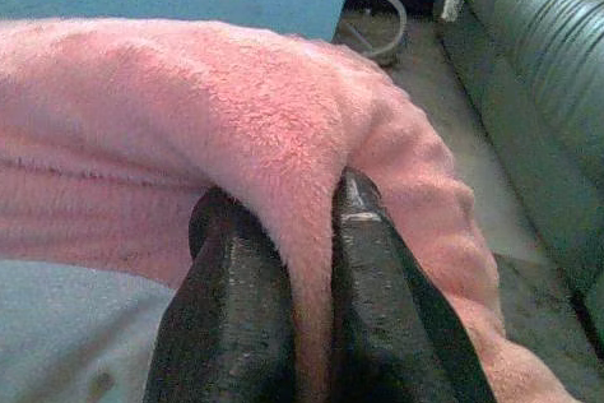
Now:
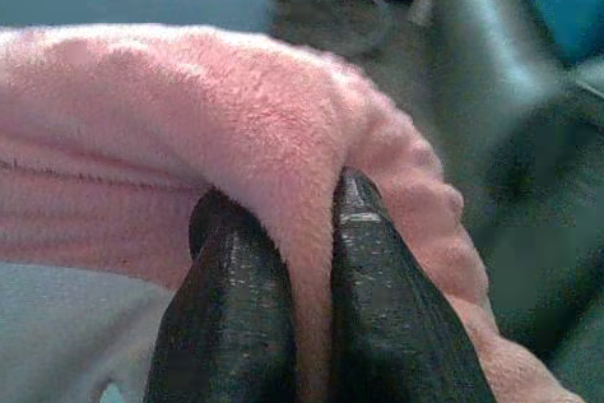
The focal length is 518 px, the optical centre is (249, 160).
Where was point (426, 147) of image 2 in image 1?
moved
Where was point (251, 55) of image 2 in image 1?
moved
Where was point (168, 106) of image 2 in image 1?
moved
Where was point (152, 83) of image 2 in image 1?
moved
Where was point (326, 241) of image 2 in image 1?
moved
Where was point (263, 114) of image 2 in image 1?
moved
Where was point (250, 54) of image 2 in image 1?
moved
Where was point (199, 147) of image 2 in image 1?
moved
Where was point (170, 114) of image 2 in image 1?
moved
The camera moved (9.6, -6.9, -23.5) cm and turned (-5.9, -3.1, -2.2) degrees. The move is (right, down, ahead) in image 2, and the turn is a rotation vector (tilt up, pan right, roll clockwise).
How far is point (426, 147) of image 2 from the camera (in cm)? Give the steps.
In image 1: it moved, so can't triangulate
Depth ~ 13.0 cm
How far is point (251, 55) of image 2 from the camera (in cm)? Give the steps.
In image 1: it moved, so can't triangulate
Depth ~ 9.2 cm
